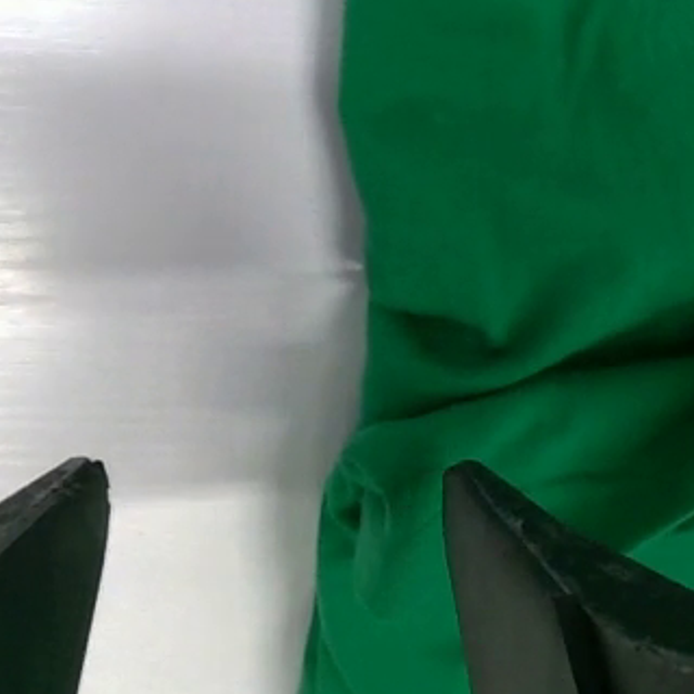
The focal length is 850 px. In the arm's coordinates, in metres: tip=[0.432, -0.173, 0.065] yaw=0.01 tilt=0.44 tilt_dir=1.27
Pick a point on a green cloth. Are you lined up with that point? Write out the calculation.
Green cloth: pixel (673, 90)
Spot straight below the gripper: (255, 365)
Error right in the image ≈ 0.080 m
Error up in the image ≈ 0.058 m
Image right, in the arm's axes = (cos(yaw), sin(yaw)) = (cos(0.01), sin(0.01)) = (1.000, 0.010)
Image up, in the arm's axes = (-sin(yaw), cos(yaw)) = (-0.010, 1.000)
Move = error right × image right + error up × image up = 0.080 × (1.000, 0.010) + 0.058 × (-0.010, 1.000) = (0.079, 0.059) m
Goal = tip + move = (0.432, -0.173) + (0.079, 0.059) = (0.511, -0.114) m
Distance to move = √(0.079² + 0.059²) = 0.099 m
Lined up (within 0.02 m)? 0.099 ≥ 0.02, so no
